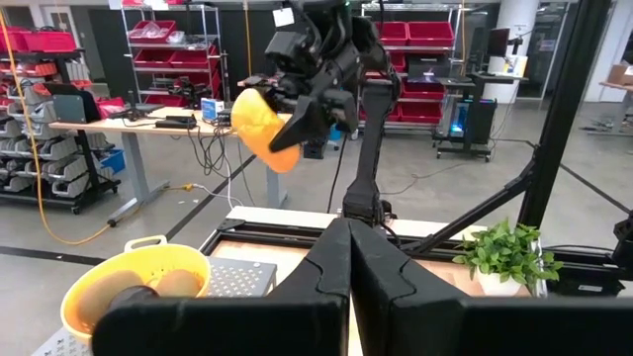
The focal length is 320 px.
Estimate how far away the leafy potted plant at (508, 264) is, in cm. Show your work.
Real span ≈ 13.2 cm
Endpoints: (493, 227), (518, 288)
Span in the image = √((518 − 493)² + (288 − 227)²) = 66 px
Distance = focal length × real span / span in the image = 320 × 13.2 / 66 = 64.0 cm
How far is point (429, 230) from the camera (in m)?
0.88
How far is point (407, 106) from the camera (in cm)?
453.0
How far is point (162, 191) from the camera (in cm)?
300.4
